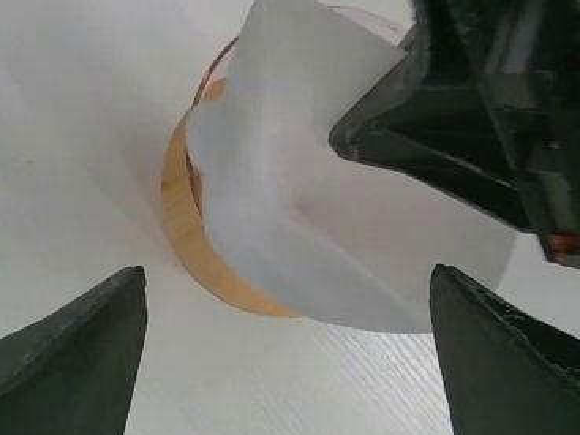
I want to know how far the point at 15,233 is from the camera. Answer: 38.5 cm
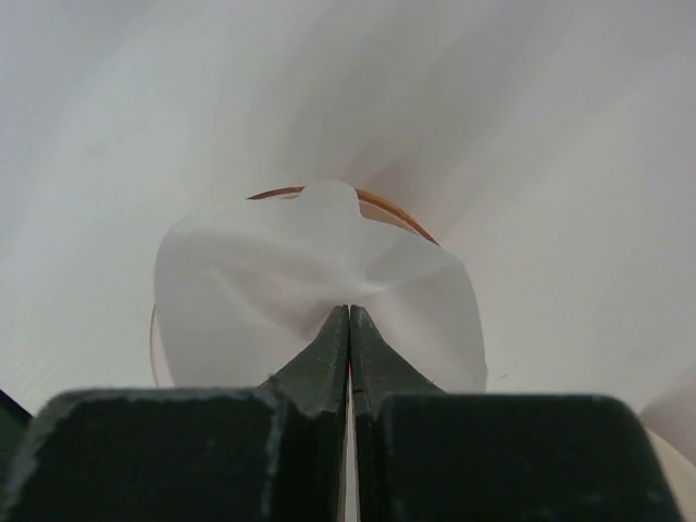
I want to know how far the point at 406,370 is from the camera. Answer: 8.7 cm
